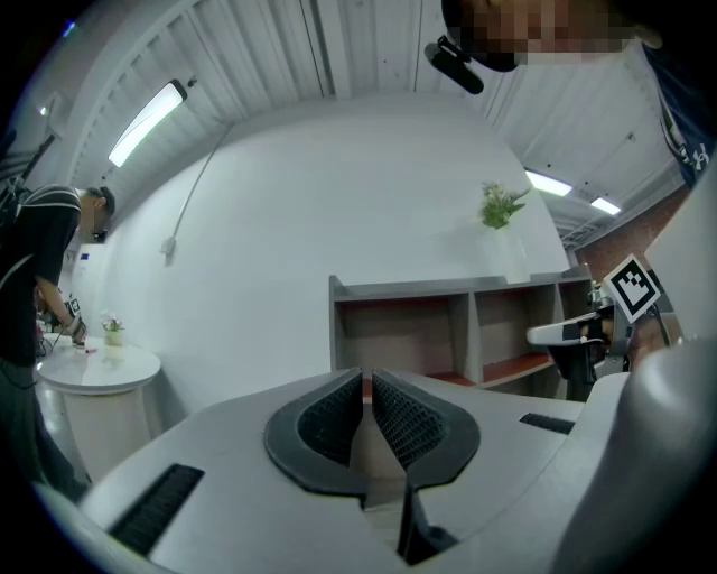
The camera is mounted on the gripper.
distance the shelf at (448, 325) to the spot at (504, 288): 18.4 cm
the spot at (363, 145) camera range: 65.5 cm
camera-to-spot at (251, 183) distance: 65.0 cm
